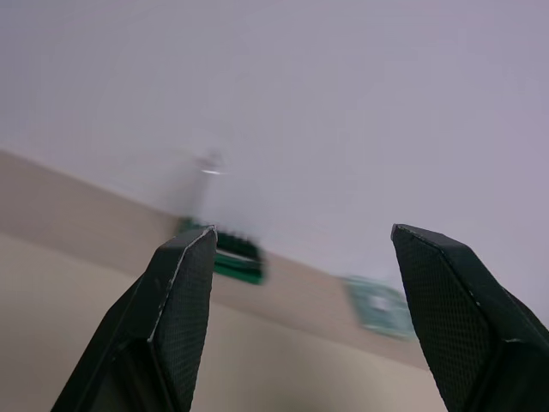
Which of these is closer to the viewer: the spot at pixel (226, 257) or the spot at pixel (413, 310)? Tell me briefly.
The spot at pixel (413, 310) is nearer.

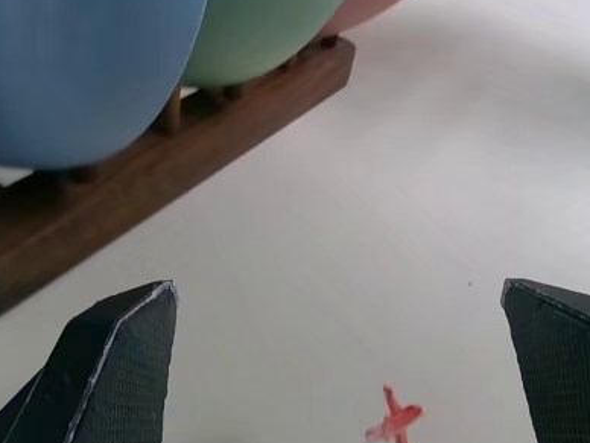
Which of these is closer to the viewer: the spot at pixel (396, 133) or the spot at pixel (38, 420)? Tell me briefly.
The spot at pixel (38, 420) is nearer.

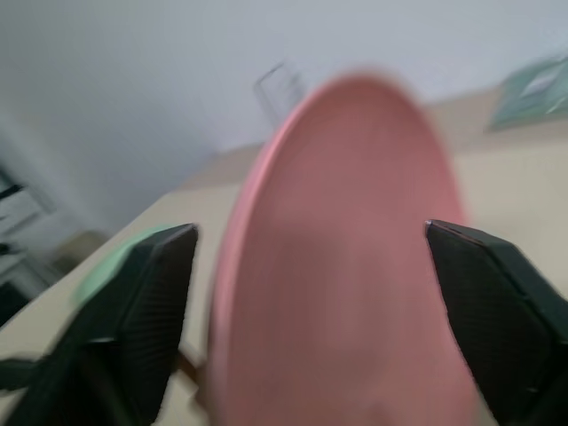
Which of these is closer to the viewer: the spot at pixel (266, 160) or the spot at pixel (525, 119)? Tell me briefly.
The spot at pixel (266, 160) is nearer.

